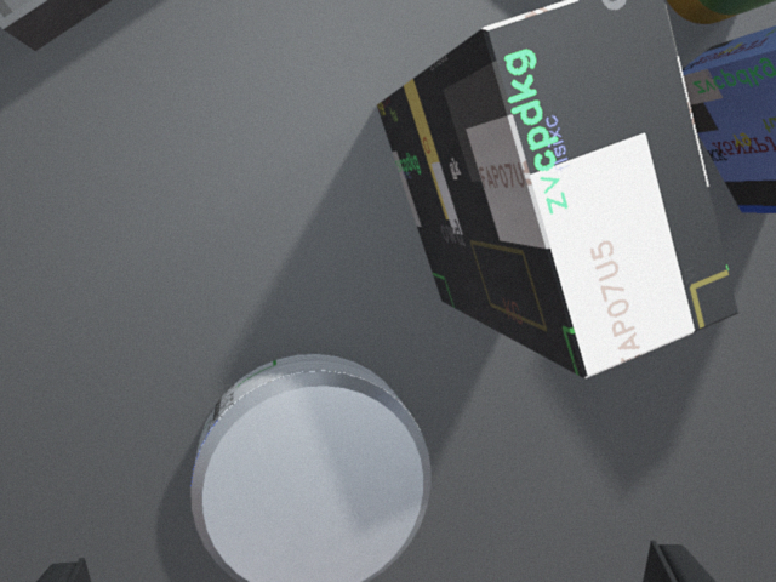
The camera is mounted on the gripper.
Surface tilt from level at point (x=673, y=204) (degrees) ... 0 degrees
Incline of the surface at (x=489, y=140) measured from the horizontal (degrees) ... 90 degrees
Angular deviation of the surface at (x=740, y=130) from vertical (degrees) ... 0 degrees
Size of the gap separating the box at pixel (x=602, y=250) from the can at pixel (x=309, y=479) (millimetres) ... 39mm
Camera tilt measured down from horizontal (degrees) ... 76 degrees
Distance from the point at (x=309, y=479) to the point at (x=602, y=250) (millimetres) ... 133mm
